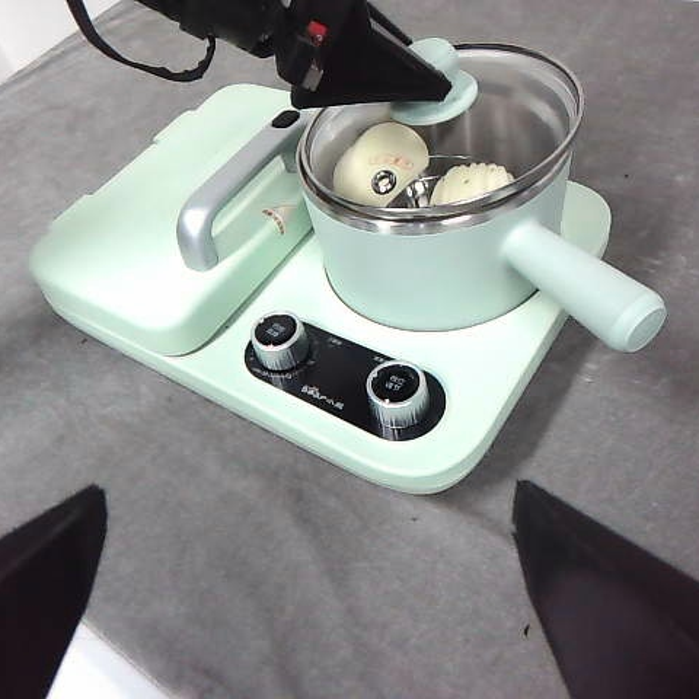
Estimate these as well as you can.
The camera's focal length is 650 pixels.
Q1. Is the steamer at pixel (441, 261) farther than 20 centimeters from the gripper's fingertips by straight-line distance?
A1. Yes

Q2. left or right: gripper position relative to the smooth bun at pixel (380, 162) in the image?
A2. Left

